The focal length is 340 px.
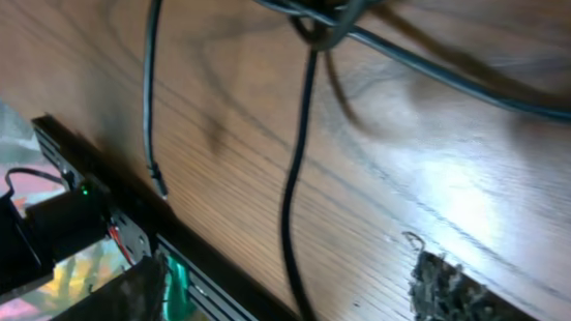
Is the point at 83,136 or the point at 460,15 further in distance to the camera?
the point at 83,136

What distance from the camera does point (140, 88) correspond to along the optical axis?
263 millimetres

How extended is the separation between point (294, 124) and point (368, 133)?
0.041 m

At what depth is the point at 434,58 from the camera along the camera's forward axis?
0.118 m

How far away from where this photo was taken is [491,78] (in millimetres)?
109

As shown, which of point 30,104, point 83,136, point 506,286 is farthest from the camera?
point 30,104

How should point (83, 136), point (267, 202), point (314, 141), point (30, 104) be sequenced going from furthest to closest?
point (30, 104) > point (83, 136) > point (267, 202) > point (314, 141)

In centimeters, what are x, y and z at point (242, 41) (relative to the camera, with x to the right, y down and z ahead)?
(-2.2, -6.1, 17.4)

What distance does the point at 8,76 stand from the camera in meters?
0.528

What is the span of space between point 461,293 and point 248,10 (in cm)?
14.9

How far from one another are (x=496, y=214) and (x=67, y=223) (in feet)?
1.140

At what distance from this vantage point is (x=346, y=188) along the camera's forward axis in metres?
0.165

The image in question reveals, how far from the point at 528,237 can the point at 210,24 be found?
0.579 feet

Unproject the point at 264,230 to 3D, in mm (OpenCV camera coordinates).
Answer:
(-14, 47, 224)

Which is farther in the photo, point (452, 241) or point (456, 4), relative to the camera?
point (452, 241)

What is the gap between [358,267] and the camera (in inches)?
7.07

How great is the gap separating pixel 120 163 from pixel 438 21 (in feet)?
1.085

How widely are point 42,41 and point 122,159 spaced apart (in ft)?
0.554

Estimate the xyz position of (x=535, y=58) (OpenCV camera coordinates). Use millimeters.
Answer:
(74, -30, 100)

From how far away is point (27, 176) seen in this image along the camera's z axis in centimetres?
83.2

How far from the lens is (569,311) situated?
0.120 meters

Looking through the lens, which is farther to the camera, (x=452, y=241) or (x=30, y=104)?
(x=30, y=104)

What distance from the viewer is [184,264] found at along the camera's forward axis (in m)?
0.285
